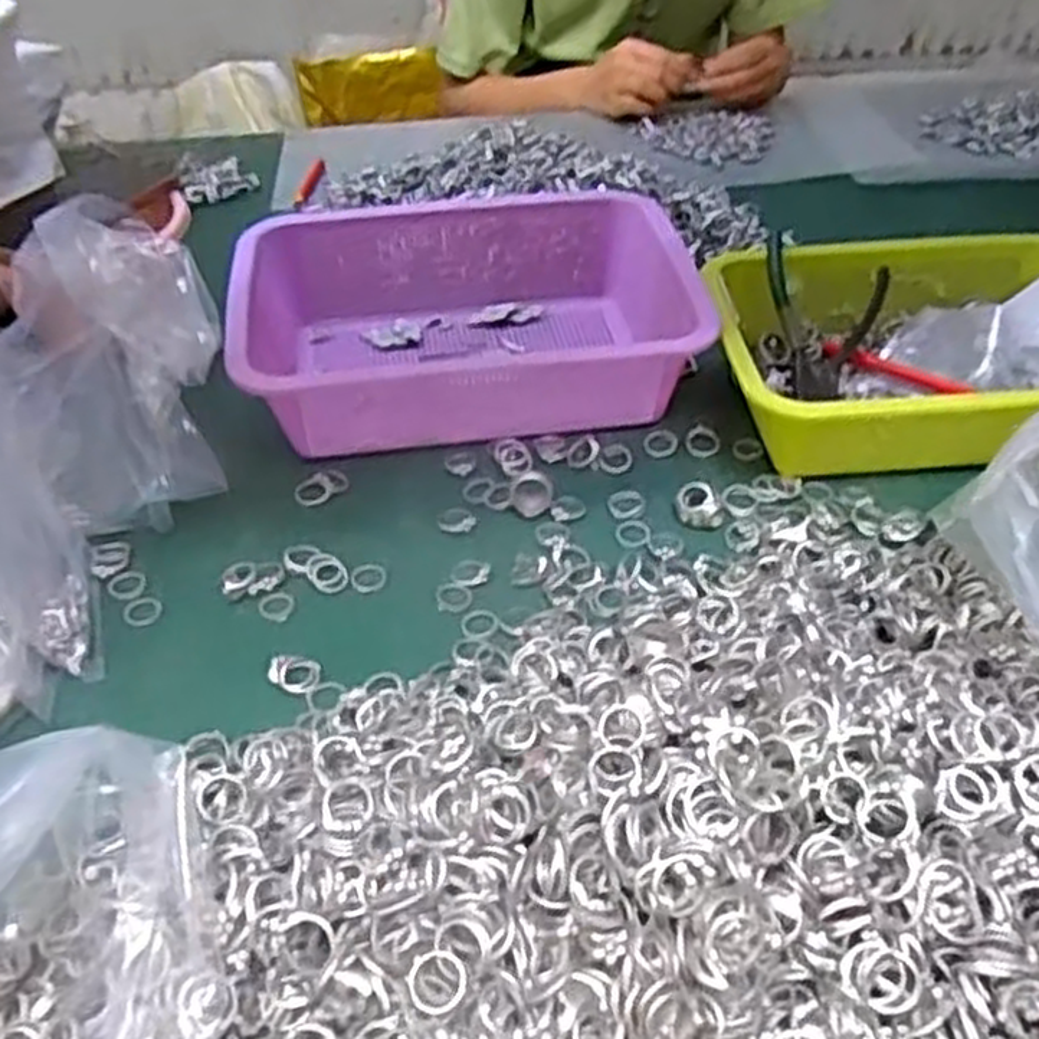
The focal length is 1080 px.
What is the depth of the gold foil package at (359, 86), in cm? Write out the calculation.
Edges: (299, 95), (441, 79)
Physical size: about 20.1 cm
Apparent size = sqrt((441 - 299)^2 + (95 - 79)^2) = 143 px
Distance = focal length * physical size / apparent size = 1080 * 20.1 / 143 = 151.8 cm
